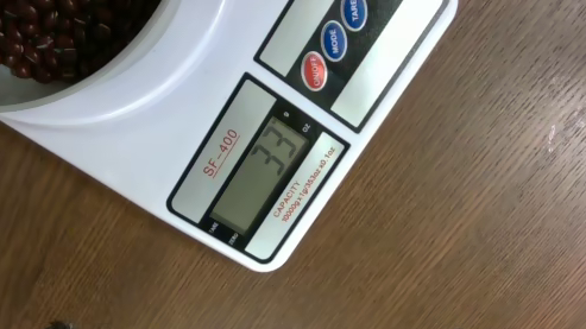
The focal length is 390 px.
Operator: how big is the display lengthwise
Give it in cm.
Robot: ~5.1 cm
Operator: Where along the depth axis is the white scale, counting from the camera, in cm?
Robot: ~16.6 cm
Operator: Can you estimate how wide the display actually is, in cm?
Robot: ~1.8 cm
